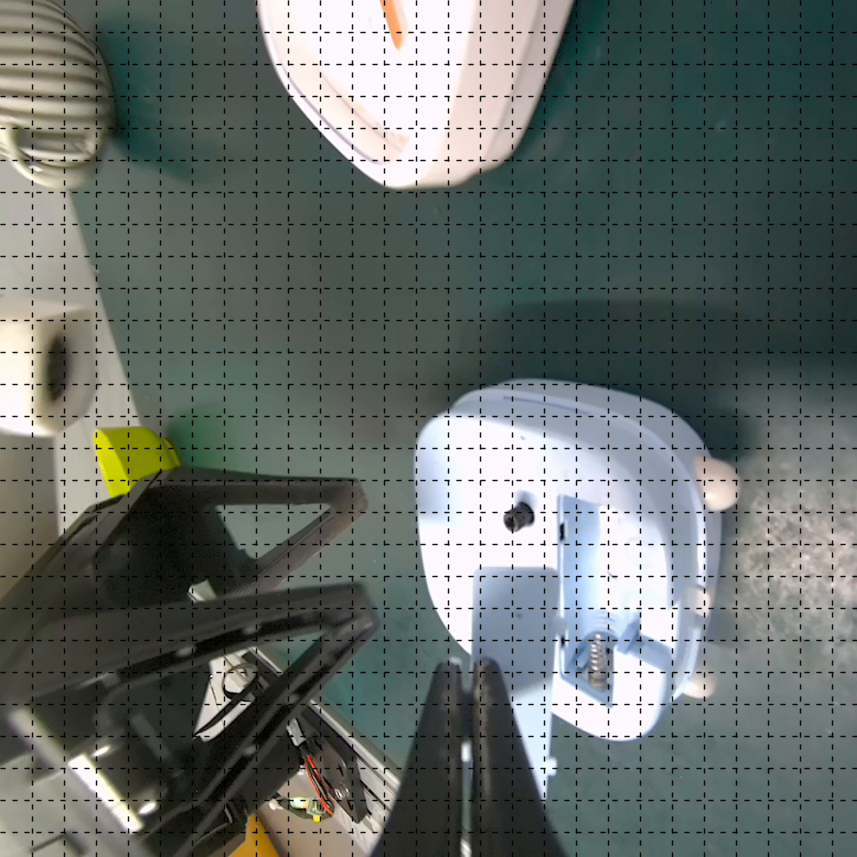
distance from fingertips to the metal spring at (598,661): 6 centimeters
